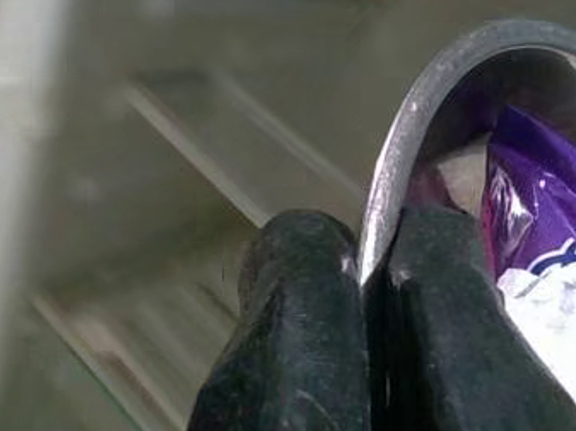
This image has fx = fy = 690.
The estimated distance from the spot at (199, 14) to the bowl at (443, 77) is 11.2 in.
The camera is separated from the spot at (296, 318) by 2.6 in.
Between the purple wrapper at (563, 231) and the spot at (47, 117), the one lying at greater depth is the spot at (47, 117).
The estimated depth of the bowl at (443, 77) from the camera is 4.5 in.
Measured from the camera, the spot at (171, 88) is 15.5 in away.
